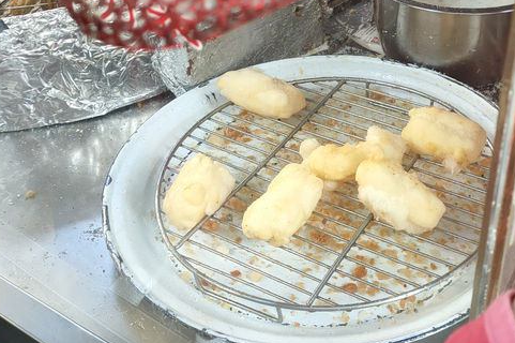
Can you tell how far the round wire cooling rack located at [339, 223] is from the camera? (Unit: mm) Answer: 819 mm
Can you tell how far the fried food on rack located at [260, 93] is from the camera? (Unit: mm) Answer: 910 mm
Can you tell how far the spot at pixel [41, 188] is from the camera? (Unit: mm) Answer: 898 mm
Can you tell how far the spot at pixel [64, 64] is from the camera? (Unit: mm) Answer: 1016 mm
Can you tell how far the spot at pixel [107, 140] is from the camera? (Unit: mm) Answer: 958 mm
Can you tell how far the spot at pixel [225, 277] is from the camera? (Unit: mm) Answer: 770 mm
